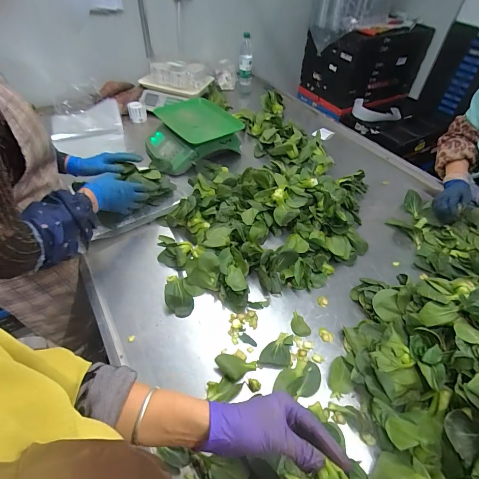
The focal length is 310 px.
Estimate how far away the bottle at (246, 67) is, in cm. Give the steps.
Endpoints: (246, 31), (244, 94)
Physical size ≈ 31.5 cm
Size in the image = √((246 − 244)² + (94 − 31)²) = 63 px
Distance from the camera = focal length × physical size / size in the image = 310 × 31.5 / 63 = 155.0 cm
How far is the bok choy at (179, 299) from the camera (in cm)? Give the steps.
Endpoints: (167, 278), (189, 315)
Physical size ≈ 9.6 cm
Size in the image = √((189 − 167)² + (315 − 278)²) = 43 px
Distance from the camera = focal length × physical size / size in the image = 310 × 9.6 / 43 = 69.2 cm
